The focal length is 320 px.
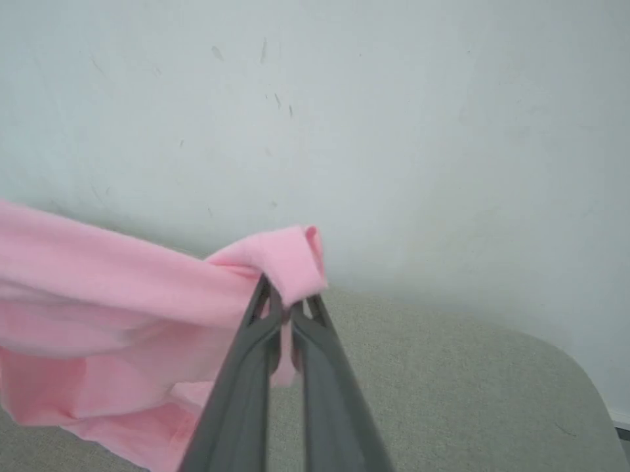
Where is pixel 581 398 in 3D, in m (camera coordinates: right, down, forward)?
(0.277, 0.169, 0.335)

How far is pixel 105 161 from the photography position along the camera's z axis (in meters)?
0.557

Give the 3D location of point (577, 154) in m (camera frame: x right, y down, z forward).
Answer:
(0.274, -0.085, 0.358)

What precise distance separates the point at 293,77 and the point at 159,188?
0.314 metres

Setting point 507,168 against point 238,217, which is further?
point 238,217

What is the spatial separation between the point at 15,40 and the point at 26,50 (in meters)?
0.023

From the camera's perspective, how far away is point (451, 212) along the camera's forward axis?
43.2 cm

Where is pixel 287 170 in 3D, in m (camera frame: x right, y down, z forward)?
(-0.040, -0.093, 0.464)

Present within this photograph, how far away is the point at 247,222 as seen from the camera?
541 mm

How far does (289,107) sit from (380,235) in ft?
0.705

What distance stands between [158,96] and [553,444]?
0.613m

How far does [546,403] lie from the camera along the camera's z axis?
32.5 cm

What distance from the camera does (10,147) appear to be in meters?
0.613

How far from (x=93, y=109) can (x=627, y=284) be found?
798 millimetres

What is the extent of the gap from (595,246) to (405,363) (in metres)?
0.276

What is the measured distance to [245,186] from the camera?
0.501 meters

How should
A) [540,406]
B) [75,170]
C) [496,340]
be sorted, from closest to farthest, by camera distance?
[540,406] < [496,340] < [75,170]

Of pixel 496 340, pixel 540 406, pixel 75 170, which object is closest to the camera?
pixel 540 406

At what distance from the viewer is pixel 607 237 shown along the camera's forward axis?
396 mm

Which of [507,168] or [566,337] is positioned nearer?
[507,168]

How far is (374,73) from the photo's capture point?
369 millimetres

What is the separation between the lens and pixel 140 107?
1.554 ft

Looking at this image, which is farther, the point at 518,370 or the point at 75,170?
the point at 75,170
